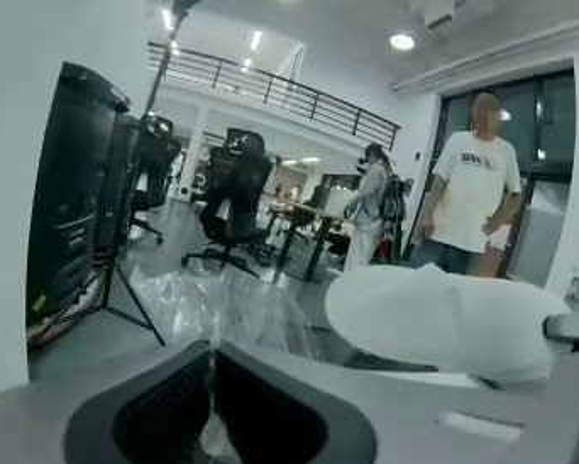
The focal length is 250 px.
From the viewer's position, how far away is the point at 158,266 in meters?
1.731

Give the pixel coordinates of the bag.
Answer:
[209, 292]

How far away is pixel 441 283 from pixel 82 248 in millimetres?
1142

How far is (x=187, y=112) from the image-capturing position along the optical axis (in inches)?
208.40

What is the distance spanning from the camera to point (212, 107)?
17.401ft

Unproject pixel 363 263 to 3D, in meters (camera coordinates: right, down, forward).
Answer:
(0.691, 0.291, 2.464)

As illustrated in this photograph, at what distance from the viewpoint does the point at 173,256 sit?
6.676 ft

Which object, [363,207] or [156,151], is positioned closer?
[156,151]

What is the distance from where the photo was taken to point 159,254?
1.944 m

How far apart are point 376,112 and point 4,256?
746.2 cm

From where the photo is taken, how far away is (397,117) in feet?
21.520

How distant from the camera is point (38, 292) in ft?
1.868

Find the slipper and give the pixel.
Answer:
(437, 317)

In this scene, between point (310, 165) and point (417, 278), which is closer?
point (417, 278)

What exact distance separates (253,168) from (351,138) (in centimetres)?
518.3

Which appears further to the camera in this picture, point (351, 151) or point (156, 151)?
point (351, 151)

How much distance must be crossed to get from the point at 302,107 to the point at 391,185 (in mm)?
4425

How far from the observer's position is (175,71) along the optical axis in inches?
194.64

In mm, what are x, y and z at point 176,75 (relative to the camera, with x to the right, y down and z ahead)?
(-2471, -3773, 4984)
